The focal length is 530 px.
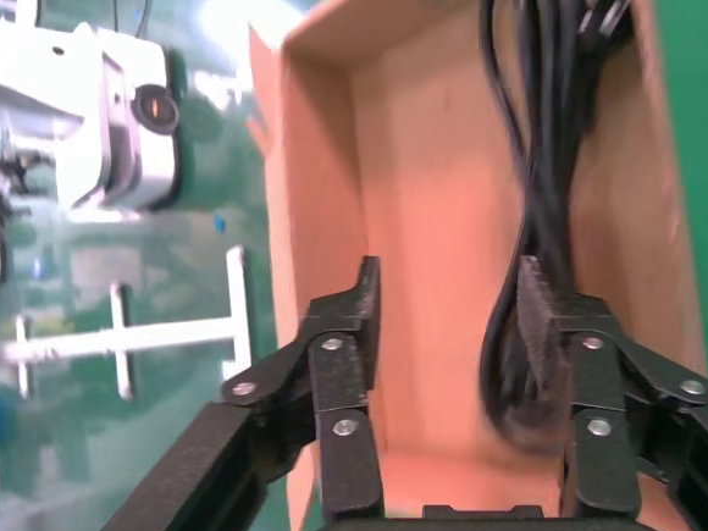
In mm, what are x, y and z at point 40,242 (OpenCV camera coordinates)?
(-1769, -131, 3248)

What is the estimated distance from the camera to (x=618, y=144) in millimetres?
211

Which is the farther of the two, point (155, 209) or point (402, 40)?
point (155, 209)

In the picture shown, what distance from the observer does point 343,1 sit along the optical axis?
269mm

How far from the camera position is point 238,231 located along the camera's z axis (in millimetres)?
1869

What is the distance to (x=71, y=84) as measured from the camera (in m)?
1.84

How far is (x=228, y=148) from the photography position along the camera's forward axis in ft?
6.28

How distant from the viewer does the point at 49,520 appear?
10.457ft

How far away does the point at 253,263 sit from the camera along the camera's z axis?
1809mm

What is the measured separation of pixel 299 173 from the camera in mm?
291

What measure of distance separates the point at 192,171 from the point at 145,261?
51.5 cm

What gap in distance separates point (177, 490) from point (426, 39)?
26.4 centimetres

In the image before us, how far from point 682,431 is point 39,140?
7.611 ft

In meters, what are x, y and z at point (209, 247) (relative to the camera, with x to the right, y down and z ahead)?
(-0.516, -0.066, 2.000)

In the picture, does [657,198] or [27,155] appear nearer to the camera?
[657,198]

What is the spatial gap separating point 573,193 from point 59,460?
11.483 feet

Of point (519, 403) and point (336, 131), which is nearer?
point (519, 403)
